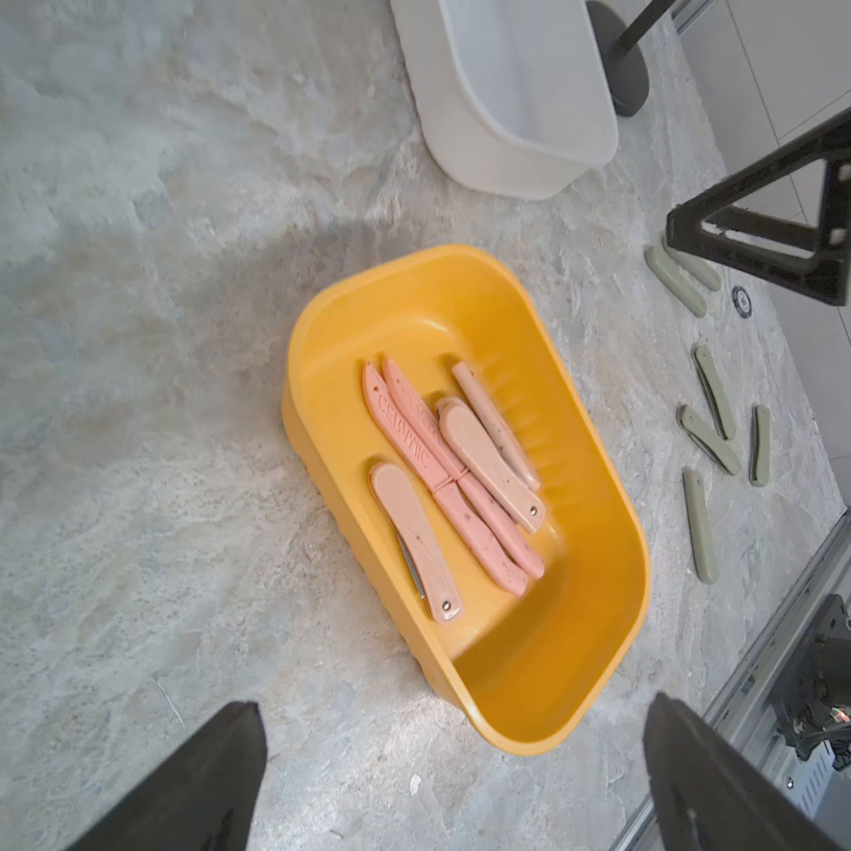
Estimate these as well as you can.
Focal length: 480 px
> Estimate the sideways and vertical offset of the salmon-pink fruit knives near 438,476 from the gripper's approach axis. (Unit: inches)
It's 0.6 in left and 2.5 in down in the gripper's frame.
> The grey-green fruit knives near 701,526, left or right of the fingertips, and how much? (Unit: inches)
Looks like 8.6 in right.
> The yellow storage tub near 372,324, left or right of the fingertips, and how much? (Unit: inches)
Looks like 2.1 in left.
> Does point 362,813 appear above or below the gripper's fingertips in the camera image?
Point 362,813 appears below the gripper's fingertips in the camera image.
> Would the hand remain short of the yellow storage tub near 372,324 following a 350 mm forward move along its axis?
no
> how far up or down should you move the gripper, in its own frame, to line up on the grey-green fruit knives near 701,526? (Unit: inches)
The TCP, moving up or down in the gripper frame to center on the grey-green fruit knives near 701,526, needs to go 7.0 in down.
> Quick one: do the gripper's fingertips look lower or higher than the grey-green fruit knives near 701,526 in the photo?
In the photo, the gripper's fingertips appear lower than the grey-green fruit knives near 701,526.
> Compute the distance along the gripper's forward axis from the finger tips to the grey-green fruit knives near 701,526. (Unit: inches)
It's 11.6 in.
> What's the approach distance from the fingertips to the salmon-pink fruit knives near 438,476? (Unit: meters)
About 0.189 m along the axis.
